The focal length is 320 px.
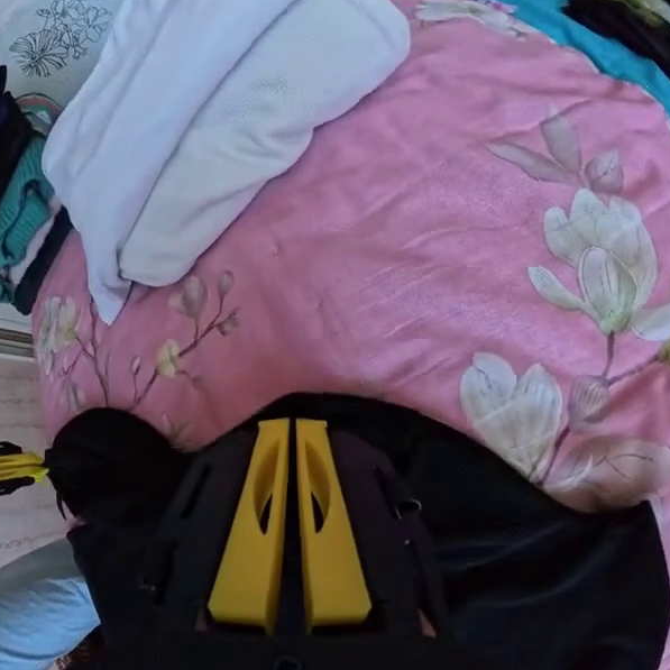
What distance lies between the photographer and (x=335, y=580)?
5.4 cm

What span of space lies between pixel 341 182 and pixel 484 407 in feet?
0.594

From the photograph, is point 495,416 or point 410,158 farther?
point 410,158

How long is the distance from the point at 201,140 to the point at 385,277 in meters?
0.156

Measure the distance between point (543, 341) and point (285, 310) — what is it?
0.165 meters

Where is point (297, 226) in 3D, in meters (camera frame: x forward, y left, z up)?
(0.233, 0.026, 0.082)

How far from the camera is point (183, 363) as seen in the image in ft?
0.793

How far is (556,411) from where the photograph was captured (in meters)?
0.156

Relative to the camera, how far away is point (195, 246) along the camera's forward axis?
0.797 ft

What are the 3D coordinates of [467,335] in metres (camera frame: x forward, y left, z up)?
(0.180, -0.077, 0.003)

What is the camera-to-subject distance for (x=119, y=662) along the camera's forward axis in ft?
0.079

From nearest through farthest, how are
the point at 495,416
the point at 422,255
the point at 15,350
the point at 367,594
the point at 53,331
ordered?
the point at 367,594 → the point at 495,416 → the point at 422,255 → the point at 53,331 → the point at 15,350

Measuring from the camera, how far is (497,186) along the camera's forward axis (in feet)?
0.625

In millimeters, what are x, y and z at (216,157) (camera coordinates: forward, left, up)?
(202, 77, 130)

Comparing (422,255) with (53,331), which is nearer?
(422,255)

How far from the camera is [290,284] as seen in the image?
22.3 centimetres

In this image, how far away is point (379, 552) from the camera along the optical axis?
6.1 centimetres

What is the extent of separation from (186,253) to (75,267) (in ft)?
0.861

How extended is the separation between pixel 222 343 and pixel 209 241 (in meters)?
0.089

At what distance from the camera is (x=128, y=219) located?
0.666ft

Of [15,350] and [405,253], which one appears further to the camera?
[15,350]

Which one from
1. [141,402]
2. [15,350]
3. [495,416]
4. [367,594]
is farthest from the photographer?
[15,350]

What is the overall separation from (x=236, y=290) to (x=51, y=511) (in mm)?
1364
